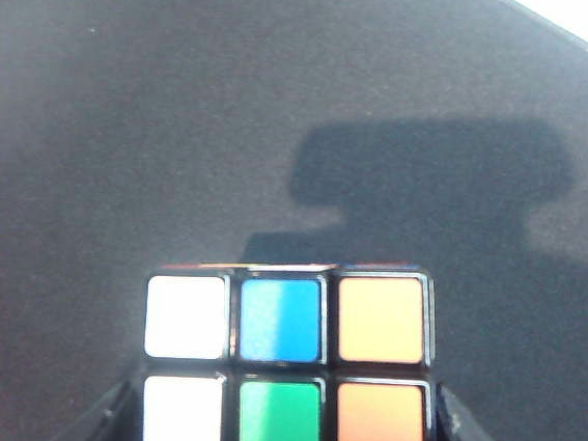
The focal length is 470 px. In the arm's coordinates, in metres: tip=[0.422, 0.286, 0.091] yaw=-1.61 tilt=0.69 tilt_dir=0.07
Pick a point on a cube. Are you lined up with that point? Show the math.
Cube: pixel (287, 368)
Going straight down, the gripper lands at: (285, 400)
Offset right in the picture ≈ 0.002 m
Offset up in the picture ≈ 0.007 m
Picture right, in the arm's axes = (cos(yaw), sin(yaw)) = (cos(-1.61), sin(-1.61)) = (-0.039, -0.999)
Picture up, in the arm's axes = (-sin(yaw), cos(yaw)) = (0.999, -0.039)
Move = offset right * picture right + offset up * picture up = 0.002 * (-0.039, -0.999) + 0.007 * (0.999, -0.039) = (0.007, -0.002) m
New position = tip + move = (0.422, 0.286) + (0.007, -0.002) = (0.429, 0.284) m
Distance to move = sqrt(0.007^2 + (-0.002)^2) = 0.007 m
Lined up (within 0.02 m)? 0.007 < 0.02, so yes
